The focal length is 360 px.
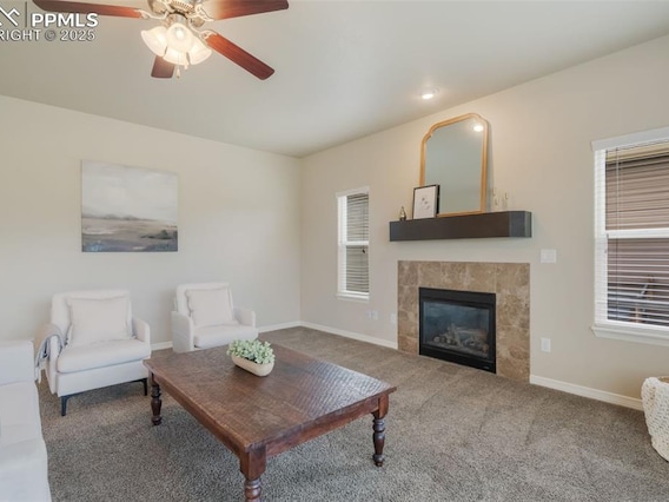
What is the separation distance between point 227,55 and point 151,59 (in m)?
1.20

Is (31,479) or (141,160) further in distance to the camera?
(141,160)

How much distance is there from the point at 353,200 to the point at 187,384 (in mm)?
3607

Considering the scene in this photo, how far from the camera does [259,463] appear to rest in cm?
150

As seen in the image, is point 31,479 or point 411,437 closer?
point 31,479

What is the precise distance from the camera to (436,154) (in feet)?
13.2

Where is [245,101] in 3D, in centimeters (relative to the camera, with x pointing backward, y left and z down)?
(-363, 91, -152)

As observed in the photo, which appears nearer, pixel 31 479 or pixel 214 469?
pixel 31 479

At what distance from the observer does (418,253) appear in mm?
4256

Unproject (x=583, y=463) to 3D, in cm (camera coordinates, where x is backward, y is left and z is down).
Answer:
(-209, -144, 123)

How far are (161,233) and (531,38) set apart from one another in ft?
13.9

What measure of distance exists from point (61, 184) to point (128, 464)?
3.17m

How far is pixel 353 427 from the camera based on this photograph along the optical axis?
246 cm

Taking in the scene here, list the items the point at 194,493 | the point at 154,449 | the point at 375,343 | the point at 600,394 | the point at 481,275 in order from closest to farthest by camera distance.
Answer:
the point at 194,493
the point at 154,449
the point at 600,394
the point at 481,275
the point at 375,343

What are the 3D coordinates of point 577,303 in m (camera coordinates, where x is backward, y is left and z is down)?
(-3.09, -2.08, 0.45)

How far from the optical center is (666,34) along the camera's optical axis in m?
2.67

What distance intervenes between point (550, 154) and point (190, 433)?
3.69 metres

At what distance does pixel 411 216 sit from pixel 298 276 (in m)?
2.38

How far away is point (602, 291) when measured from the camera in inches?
118

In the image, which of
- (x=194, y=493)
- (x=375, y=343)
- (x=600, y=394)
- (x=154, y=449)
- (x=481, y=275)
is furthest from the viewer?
(x=375, y=343)

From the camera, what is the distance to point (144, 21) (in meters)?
2.38

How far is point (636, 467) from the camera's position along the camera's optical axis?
2.06 m

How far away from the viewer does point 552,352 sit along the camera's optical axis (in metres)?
3.24
